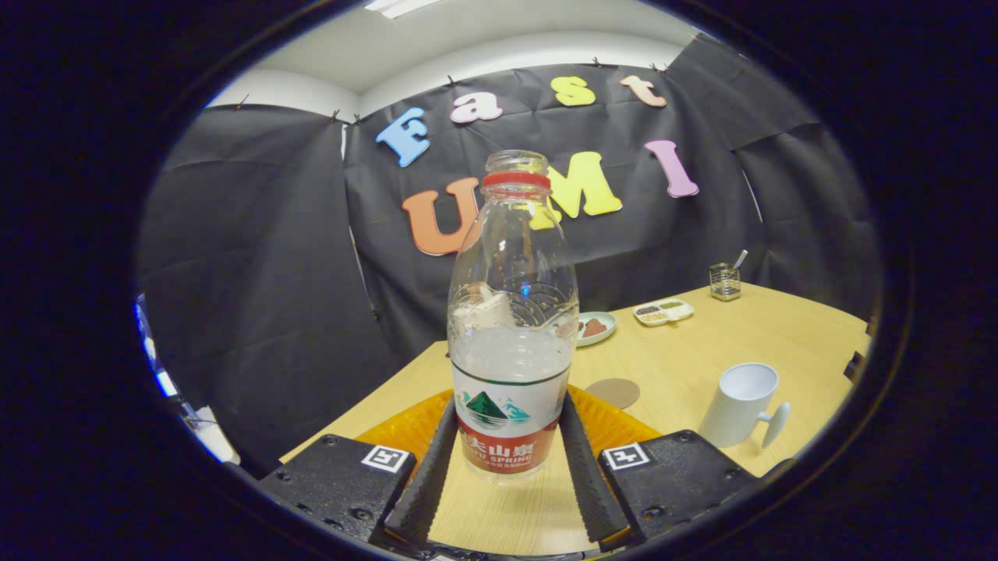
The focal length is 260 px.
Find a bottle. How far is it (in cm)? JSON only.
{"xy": [514, 289], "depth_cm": 9.8}
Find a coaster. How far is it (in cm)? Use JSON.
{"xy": [614, 390], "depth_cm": 36.5}
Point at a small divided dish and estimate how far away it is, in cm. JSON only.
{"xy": [667, 310], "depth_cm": 61.4}
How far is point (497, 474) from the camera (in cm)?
11.3
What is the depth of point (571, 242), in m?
0.86
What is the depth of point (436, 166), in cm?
89.6
